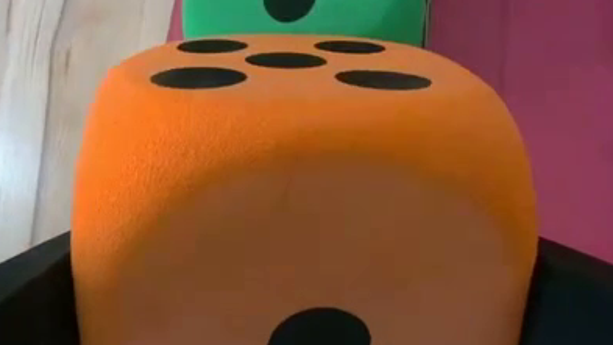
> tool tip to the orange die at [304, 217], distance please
0.040 meters
